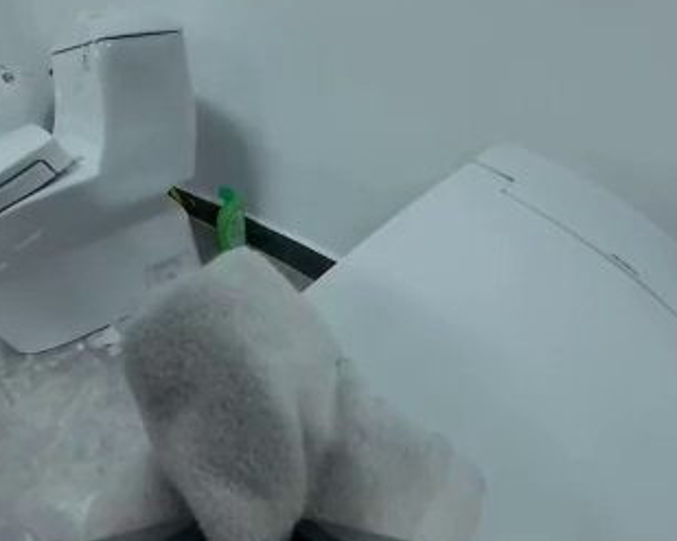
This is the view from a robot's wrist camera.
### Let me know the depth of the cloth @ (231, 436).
Approximately 8.5 centimeters.

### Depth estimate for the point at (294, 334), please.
Approximately 11.2 centimeters.

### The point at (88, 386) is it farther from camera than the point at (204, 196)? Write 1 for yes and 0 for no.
0

